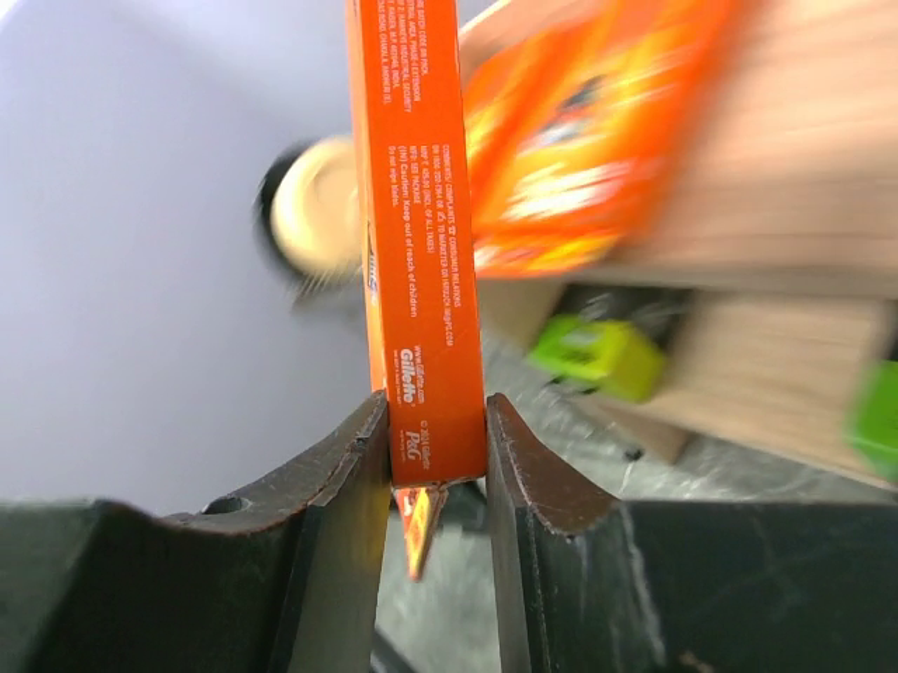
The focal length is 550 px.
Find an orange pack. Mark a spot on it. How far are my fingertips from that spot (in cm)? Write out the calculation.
Where the fingertips would meet: pixel (440, 402), depth ≈ 14.9 cm
Orange pack: pixel (403, 41), depth ≈ 13.2 cm
Ahead = object depth - fingertip depth = 13.2 - 14.9 = -1.7 cm
Right of the fingertips ≈ -0.8 cm
Down from the fingertips ≈ -8.9 cm
Total distance = √(ahead² + right² + down²) = √((-1.7)² + (-0.8)² + (-8.9)²) = 9.1 cm
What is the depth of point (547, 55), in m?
0.354
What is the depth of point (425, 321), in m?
0.134
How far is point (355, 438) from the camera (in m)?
0.107
